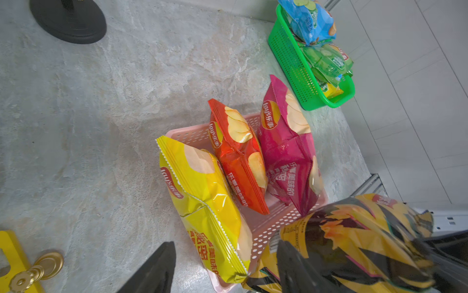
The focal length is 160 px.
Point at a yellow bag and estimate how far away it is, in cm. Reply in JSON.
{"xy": [215, 224], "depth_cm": 17.0}
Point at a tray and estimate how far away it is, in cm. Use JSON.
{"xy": [192, 135], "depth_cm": 30.4}
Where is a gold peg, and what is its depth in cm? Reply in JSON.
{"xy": [47, 266], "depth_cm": 21.5}
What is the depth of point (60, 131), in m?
0.275
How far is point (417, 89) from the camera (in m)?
0.591
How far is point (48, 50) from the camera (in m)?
0.298
